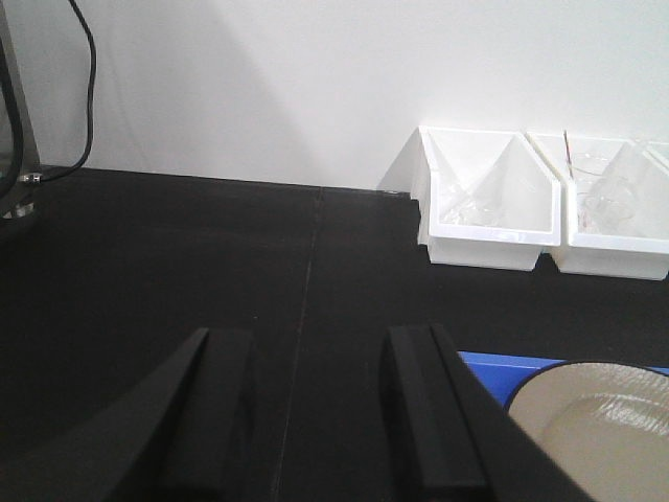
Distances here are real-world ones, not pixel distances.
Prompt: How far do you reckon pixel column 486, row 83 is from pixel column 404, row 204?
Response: 21.0 centimetres

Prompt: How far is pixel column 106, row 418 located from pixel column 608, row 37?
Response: 81.8 centimetres

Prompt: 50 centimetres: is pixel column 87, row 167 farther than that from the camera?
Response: Yes

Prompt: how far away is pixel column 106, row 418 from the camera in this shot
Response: 7.8 centimetres

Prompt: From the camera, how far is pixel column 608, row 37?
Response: 71.3 centimetres

